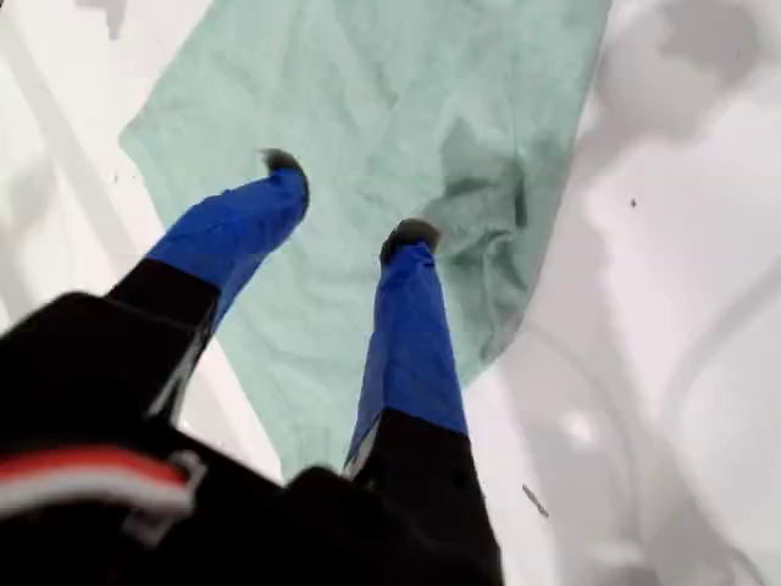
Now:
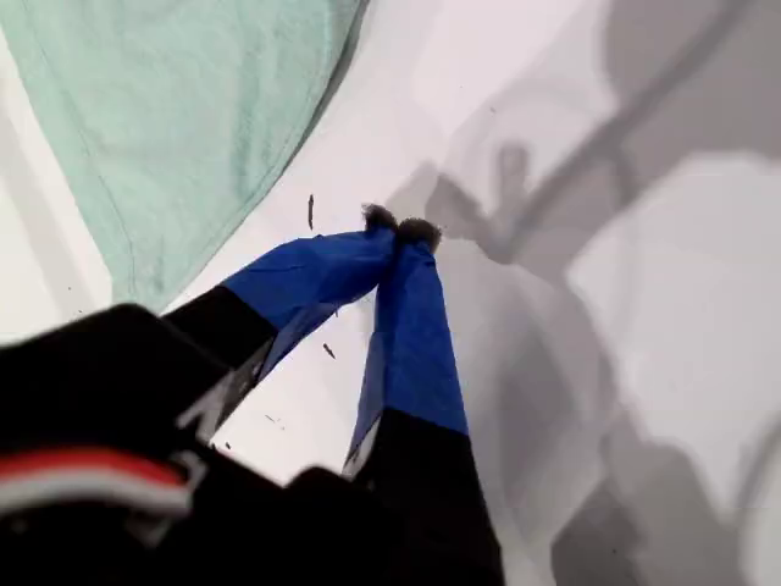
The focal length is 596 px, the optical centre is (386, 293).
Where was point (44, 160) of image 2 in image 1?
[216, 349]
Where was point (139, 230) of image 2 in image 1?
[307, 418]
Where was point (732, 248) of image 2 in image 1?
out of view
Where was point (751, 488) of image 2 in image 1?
out of view
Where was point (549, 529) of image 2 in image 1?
out of view
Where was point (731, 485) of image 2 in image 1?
out of view
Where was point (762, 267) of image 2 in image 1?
out of view
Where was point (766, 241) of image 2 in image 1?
out of view
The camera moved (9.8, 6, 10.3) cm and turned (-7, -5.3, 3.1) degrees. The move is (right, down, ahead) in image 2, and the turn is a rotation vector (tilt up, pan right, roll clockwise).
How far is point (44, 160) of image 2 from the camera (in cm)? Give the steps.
Same point in image 1: (216, 349)
Lens distortion: small
Corrected for the turn = (216, 349) rotated by (7, 5.3, -3.1) degrees = (276, 283)
Shift in x = 276 - 44 = 232 px
Pixels from centre = 276 - 386 = -110 px
Depth = (focal length * move right - pixels from centre * move ahead) / shift = (596 * 9.8 - (-110) * 10.3) / 232 = (5840.8 - (-1133)) / 232 = 6973.8 / 232 = 30.1 cm
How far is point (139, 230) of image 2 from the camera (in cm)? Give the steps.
Same point in image 1: (307, 418)
Lens distortion: small
Corrected for the turn = (307, 418) rotated by (7, 5.3, -3.1) degrees = (368, 345)
Shift in x = 368 - 139 = 229 px
Pixels from centre = 368 - 386 = -18 px
Depth = (focal length * move right - pixels from centre * move ahead) / shift = (596 * 9.8 - (-18) * 10.3) / 229 = (5840.8 - (-185.4)) / 229 = 6026.2 / 229 = 26.3 cm
